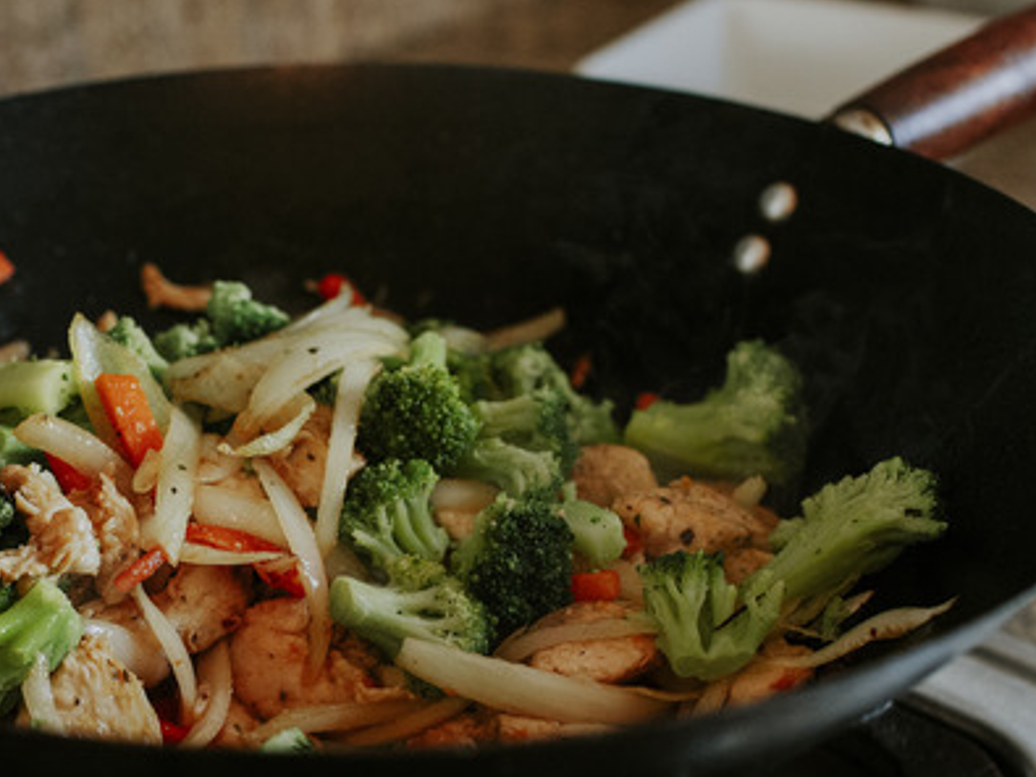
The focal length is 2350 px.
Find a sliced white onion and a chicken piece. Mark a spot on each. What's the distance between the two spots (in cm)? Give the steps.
Sliced white onion: pixel (525, 686), depth ≈ 47.8 cm
Chicken piece: pixel (693, 518), depth ≈ 52.8 cm
Gap across the image ≈ 5.5 cm
Depth gap = 52.8 - 47.8 = 5.0 cm
Distance = √(gap across the image² + depth gap²) = √(5.5² + 5.0²) = 7.4 cm
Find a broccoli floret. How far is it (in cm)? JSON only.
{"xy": [848, 534], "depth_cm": 49.0}
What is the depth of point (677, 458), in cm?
56.6
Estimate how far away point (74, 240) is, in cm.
60.6
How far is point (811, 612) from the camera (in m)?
0.503
